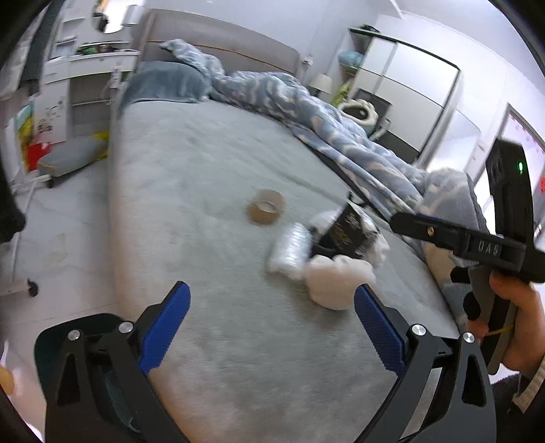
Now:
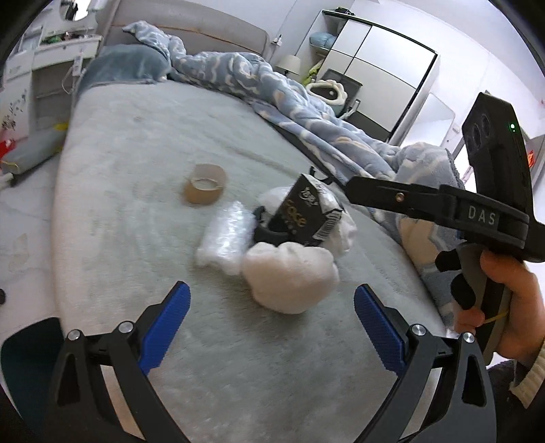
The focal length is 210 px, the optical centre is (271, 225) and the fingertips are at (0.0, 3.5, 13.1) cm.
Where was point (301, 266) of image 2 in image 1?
[351, 273]
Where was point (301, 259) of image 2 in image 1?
[352, 267]
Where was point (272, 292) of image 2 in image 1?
[326, 293]
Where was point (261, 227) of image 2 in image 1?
[315, 243]
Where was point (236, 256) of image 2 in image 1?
[301, 265]
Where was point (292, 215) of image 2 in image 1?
[339, 235]
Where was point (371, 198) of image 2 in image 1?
[408, 230]
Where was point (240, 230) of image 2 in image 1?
[303, 246]
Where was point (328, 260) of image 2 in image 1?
[369, 269]
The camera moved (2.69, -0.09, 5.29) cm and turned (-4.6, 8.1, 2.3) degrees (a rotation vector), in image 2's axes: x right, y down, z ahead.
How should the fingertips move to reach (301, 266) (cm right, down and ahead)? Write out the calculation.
Match in image 1: (351, 273)
Lens distortion: too large to triangulate
Depth ≈ 12.4 cm
Right of the camera = (x - centre x) × depth / focal length = (301 - 271) × 12.4 / 210 = 1.8 cm
Down from the camera = (y - centre y) × depth / focal length = (266 - 225) × 12.4 / 210 = 2.4 cm
From the fingertips = (right, down, depth) - fingertips = (1.8, 2.4, 12.4) - (0.0, 3.5, 13.1) = (1.8, -1.1, -0.7) cm
Between the fingers? maybe
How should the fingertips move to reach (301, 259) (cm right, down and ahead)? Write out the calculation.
Match in image 1: (352, 267)
Lens distortion: too large to triangulate
Depth ≈ 12.6 cm
Right of the camera = (x - centre x) × depth / focal length = (301 - 271) × 12.6 / 210 = 1.8 cm
Down from the camera = (y - centre y) × depth / focal length = (259 - 225) × 12.6 / 210 = 2.0 cm
From the fingertips = (right, down, depth) - fingertips = (1.8, 2.0, 12.6) - (0.0, 3.5, 13.1) = (1.8, -1.5, -0.5) cm
Between the fingers? maybe
